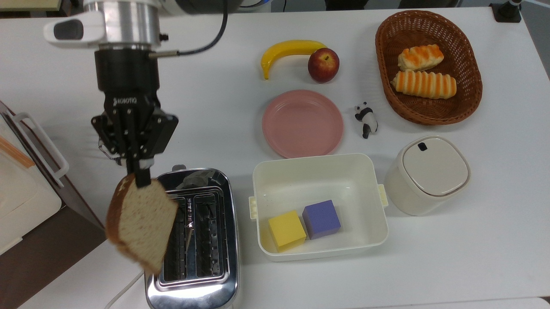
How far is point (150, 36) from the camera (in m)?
0.47
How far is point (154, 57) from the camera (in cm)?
48.3
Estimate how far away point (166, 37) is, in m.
0.50
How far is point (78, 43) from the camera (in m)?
0.48
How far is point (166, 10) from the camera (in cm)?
54.1
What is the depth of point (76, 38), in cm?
44.5
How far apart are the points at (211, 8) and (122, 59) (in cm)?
14.4
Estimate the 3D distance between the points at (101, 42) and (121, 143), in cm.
12.8
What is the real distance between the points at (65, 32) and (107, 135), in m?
0.14
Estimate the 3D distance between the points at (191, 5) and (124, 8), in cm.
10.6
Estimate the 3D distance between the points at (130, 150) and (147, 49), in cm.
13.4
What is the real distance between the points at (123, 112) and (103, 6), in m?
0.13
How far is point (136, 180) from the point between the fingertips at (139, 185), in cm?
1.6
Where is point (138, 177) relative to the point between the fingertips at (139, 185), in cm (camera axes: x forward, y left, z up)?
-1.5, -0.5, 1.2
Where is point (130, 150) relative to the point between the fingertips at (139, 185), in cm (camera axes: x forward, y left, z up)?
-0.4, 0.9, 4.7
